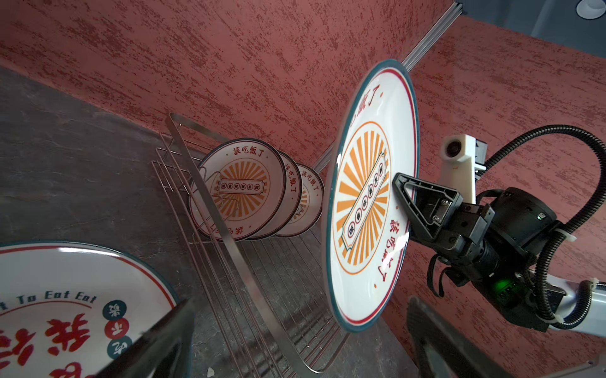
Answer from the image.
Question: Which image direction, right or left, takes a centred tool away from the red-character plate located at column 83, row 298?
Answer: Right.

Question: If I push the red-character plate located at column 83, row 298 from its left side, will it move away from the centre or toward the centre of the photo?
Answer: Toward the centre.

